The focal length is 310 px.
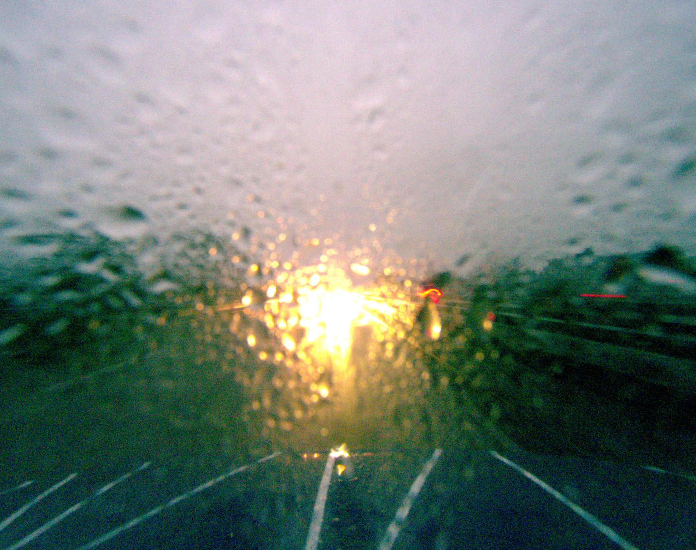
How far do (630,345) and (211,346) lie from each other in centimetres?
997

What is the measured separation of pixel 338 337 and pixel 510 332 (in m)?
6.70

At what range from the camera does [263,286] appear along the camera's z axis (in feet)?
177

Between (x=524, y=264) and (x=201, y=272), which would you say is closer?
(x=201, y=272)

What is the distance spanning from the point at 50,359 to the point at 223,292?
29390 millimetres

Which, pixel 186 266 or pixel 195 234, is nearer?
pixel 195 234

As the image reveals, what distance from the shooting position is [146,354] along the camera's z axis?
28.3 feet

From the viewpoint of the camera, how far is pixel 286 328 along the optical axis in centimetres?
1398

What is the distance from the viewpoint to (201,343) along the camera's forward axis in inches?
408

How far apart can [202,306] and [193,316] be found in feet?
5.52

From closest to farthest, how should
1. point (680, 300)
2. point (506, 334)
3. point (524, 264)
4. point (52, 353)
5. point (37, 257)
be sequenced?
1. point (506, 334)
2. point (52, 353)
3. point (680, 300)
4. point (37, 257)
5. point (524, 264)

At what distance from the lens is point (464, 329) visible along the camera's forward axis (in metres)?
9.82

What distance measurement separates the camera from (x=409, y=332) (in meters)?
11.1

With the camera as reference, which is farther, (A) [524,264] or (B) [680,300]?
(A) [524,264]

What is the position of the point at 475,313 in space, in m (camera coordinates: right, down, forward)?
(3.97, 1.23, 9.95)

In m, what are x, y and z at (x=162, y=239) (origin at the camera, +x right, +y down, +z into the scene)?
(-23.10, -4.35, 37.84)

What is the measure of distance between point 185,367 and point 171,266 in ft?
150

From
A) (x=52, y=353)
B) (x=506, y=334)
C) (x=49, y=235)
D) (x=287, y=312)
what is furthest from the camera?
(x=287, y=312)

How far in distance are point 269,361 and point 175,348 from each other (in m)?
4.19

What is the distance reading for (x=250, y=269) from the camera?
1620 inches

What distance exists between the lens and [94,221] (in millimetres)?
22187

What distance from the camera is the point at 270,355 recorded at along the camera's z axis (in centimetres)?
802

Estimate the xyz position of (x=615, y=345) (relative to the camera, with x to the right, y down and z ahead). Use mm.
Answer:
(4361, 1163, 5239)
